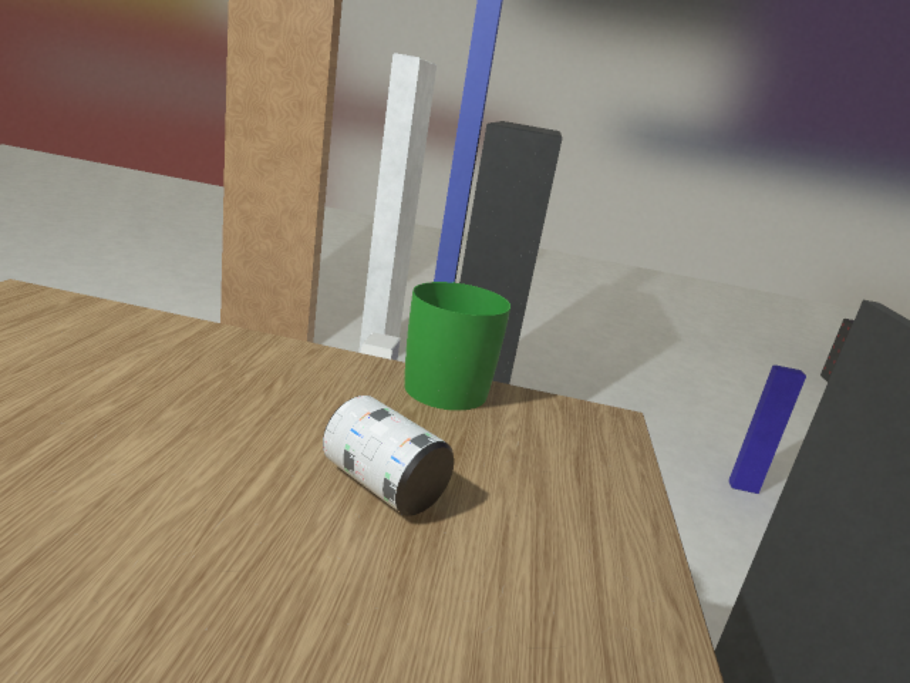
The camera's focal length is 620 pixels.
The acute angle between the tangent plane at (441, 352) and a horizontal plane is 88 degrees.
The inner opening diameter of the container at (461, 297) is 12 centimetres.
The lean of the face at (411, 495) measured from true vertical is 0 degrees.
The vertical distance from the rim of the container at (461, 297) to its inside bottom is 12 centimetres.
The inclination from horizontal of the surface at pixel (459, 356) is 88 degrees.
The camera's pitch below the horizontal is 21 degrees.
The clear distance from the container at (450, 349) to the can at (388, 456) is 12 centimetres.
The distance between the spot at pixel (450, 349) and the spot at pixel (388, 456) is 22 centimetres.
